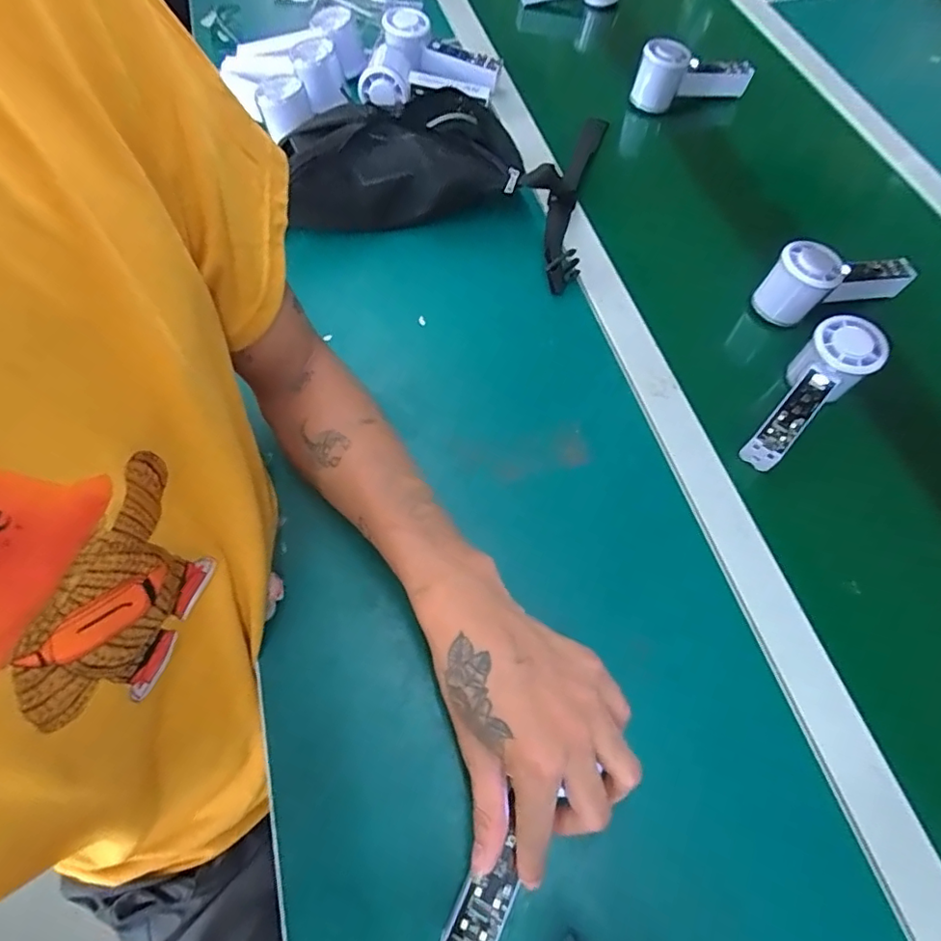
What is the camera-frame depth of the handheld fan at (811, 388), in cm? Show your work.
Edges: (739, 457), (879, 328)
Physical size across the view ≈ 16.3 cm
Size in the image = √((879 - 739)² + (457 - 328)²) = 190 px
Focal length ≈ 540 px
Depth = focal length · physical size / size in the image = 540 · 16.3 / 190 = 46.3 cm
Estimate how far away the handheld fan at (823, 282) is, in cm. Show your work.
Edges: (750, 306), (908, 261)
Physical size across the view ≈ 15.9 cm
Size in the image = √((908 - 750)² + (306 - 261)²) = 164 px
Depth = focal length · physical size / size in the image = 540 · 15.9 / 164 = 52.4 cm
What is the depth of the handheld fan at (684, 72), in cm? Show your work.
Edges: (634, 77), (753, 76)
Physical size across the view ≈ 14.8 cm
Size in the image = √((753 - 634)² + (77 - 76)²) = 119 px
Depth = focal length · physical size / size in the image = 540 · 14.8 / 119 = 67.2 cm
